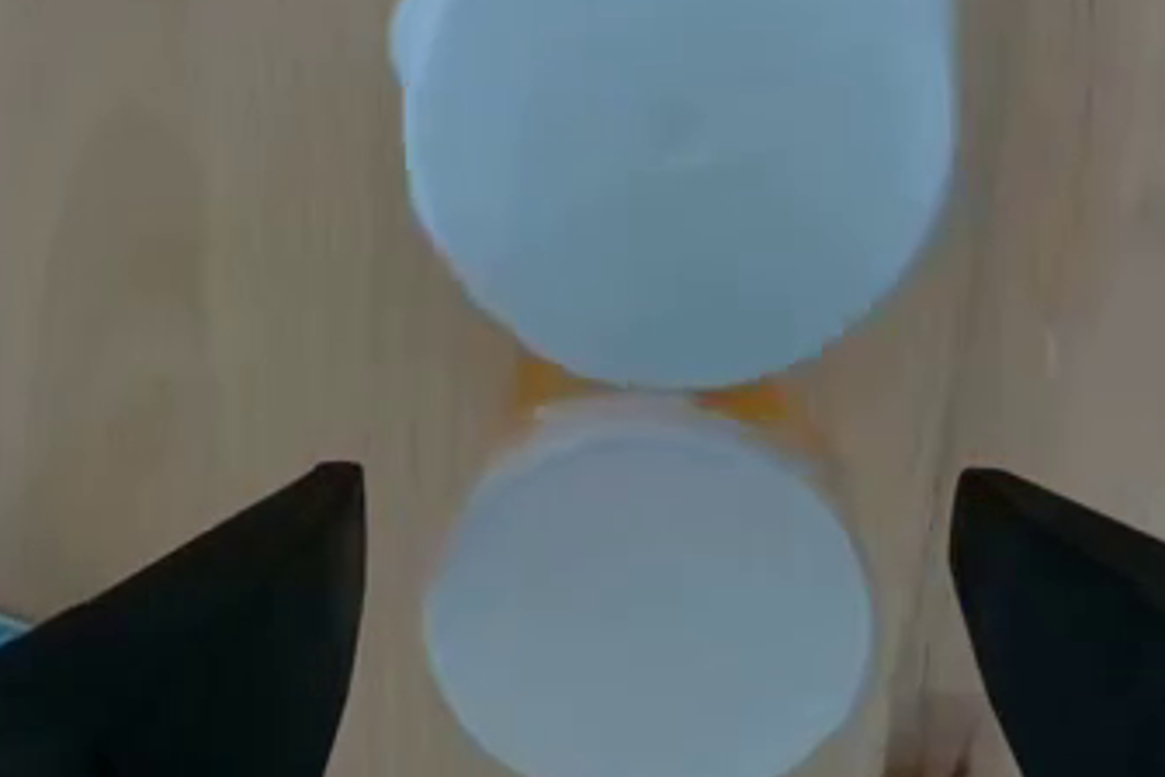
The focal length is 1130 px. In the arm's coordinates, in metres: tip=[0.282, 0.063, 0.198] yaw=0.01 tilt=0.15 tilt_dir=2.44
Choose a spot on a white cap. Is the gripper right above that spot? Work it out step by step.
White cap: at (646, 601)
Going straight down, the gripper lands at: (683, 528)
Error right in the picture ≈ -0.003 m
Error up in the picture ≈ -0.006 m
Picture right, in the arm's axes = (cos(yaw), sin(yaw)) = (cos(0.01), sin(0.01)) = (1.000, 0.010)
Picture up, in the arm's axes = (-sin(yaw), cos(yaw)) = (-0.010, 1.000)
Move = error right × picture right + error up × picture up = -0.003 × (1.000, 0.010) + (-0.006) × (-0.010, 1.000) = (-0.003, -0.006) m
New position = tip + move = (0.282, 0.063) + (-0.003, -0.006) = (0.279, 0.057) m
Length of the move = √((-0.003)² + (-0.006)²) = 0.007 m
Lined up (within 0.02 m)? 0.007 < 0.02, so yes
